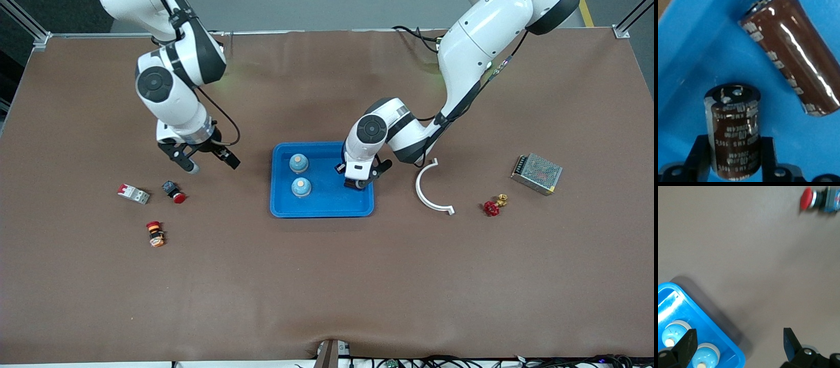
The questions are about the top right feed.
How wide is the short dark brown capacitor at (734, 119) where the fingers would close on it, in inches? ~1.0 in
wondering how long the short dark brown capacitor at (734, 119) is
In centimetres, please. ~5.2 cm
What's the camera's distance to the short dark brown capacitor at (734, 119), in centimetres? ~13.2 cm
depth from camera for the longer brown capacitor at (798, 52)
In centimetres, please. ~12.0 cm
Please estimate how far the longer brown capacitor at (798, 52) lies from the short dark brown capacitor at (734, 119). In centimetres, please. ~4.5 cm
